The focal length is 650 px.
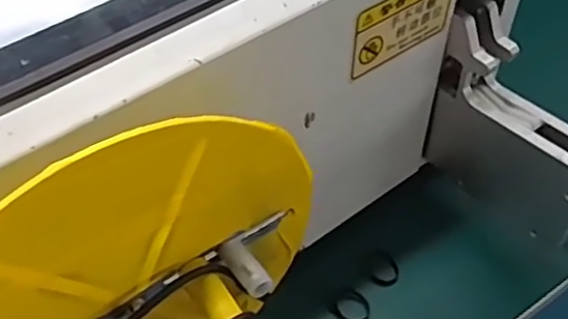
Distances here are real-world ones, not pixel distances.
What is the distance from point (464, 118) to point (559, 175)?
75 mm

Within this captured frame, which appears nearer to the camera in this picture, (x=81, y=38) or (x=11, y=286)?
(x=11, y=286)

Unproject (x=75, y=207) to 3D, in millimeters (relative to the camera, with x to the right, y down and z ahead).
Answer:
(-77, 18, 236)

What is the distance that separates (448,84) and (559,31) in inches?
22.04

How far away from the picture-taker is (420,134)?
495 millimetres

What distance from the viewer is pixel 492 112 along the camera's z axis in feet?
1.423

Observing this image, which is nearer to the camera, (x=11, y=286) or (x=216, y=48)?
(x=11, y=286)

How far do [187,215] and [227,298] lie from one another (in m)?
0.044

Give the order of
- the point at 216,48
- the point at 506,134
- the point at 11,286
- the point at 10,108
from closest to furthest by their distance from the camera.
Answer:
the point at 11,286
the point at 10,108
the point at 216,48
the point at 506,134

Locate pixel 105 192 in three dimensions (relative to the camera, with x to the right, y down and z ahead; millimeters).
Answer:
(-67, 12, 242)

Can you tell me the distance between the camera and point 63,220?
236mm

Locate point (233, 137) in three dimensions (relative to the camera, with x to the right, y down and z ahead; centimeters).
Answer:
(-2.1, -0.9, 26.3)

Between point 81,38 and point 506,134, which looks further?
point 506,134

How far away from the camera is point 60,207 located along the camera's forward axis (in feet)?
0.761

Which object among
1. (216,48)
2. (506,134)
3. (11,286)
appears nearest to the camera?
(11,286)

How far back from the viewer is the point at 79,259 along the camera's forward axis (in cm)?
25.5

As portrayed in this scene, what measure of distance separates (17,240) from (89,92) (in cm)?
7.7

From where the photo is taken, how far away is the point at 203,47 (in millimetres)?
297

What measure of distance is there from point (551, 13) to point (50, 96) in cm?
82.3

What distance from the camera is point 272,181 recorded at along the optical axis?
305mm

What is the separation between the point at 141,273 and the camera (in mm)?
285

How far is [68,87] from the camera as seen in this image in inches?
10.83
